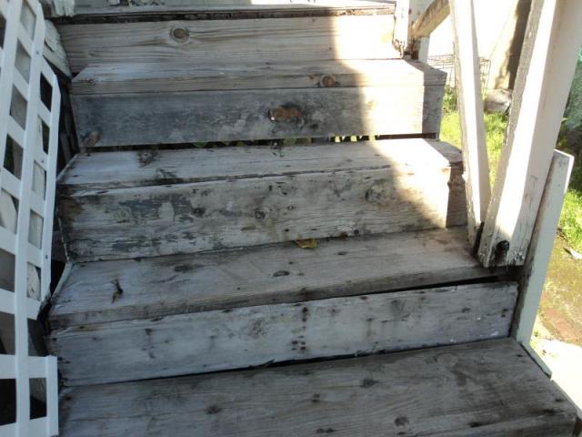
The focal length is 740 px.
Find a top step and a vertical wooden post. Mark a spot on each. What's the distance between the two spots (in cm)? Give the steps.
Top step: at (229, 42), depth ≈ 192.3 cm
Vertical wooden post: at (542, 245), depth ≈ 151.9 cm
Difference across the image ≈ 84.8 cm
Depth difference = 192.3 - 151.9 = 40.4 cm
Total distance = sqrt(difference across the image^2 + depth difference^2) = sqrt(84.8^2 + 40.4^2) = 93.9 cm
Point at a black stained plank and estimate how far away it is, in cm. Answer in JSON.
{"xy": [282, 331], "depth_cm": 149.8}
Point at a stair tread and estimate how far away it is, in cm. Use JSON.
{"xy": [260, 275], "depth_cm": 152.9}
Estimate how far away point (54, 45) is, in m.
1.814
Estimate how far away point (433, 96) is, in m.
1.782
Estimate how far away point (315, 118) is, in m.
1.760
